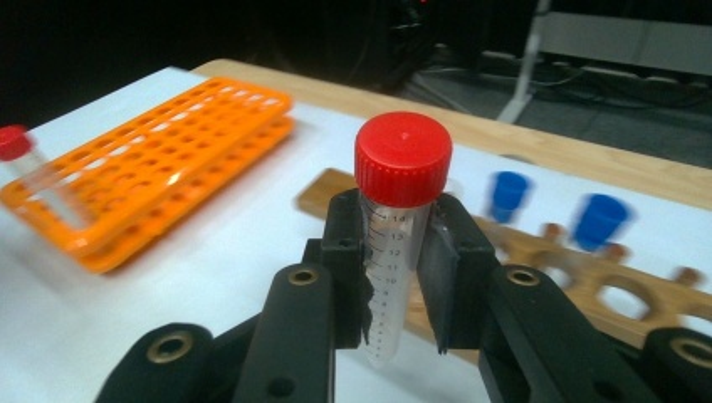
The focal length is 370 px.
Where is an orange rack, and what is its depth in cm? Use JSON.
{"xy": [141, 173], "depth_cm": 30.0}
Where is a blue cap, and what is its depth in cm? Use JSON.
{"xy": [603, 215], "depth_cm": 13.2}
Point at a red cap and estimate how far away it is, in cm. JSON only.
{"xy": [403, 143], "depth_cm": 6.5}
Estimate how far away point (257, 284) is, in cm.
27.0
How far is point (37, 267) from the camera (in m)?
0.294
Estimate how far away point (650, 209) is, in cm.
30.1
